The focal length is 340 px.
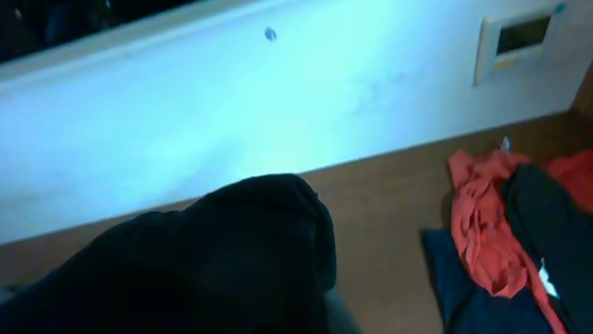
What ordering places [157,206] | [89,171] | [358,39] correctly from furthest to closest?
[157,206] → [89,171] → [358,39]

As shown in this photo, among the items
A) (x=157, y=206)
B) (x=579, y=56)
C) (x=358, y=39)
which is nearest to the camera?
(x=358, y=39)

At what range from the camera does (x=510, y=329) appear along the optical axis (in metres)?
0.458

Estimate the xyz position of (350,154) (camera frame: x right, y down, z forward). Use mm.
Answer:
(122, -29, 747)

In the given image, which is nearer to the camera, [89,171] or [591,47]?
[591,47]

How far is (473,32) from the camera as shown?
21.94 inches

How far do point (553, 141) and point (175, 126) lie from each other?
755 mm

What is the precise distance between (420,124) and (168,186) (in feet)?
1.889

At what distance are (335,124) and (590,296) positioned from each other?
481 millimetres

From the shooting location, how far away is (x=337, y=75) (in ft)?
1.970

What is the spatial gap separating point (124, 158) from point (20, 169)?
219 millimetres

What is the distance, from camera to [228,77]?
1.926 ft

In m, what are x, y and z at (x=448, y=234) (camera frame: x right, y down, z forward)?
(0.264, 0.118, 0.574)

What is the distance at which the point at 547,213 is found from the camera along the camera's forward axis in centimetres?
52.6

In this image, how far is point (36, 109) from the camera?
60.8 centimetres

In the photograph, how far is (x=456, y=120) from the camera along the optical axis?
2.290ft

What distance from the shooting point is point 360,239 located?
631 millimetres

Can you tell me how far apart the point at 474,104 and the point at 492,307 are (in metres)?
0.390

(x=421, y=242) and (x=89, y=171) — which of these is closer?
(x=421, y=242)

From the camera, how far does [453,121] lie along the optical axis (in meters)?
0.700

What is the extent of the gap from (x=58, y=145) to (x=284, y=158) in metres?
0.449

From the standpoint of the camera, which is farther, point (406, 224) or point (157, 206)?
point (157, 206)

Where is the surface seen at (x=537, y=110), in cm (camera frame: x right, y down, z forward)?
(51.2, -12.0, 69.4)
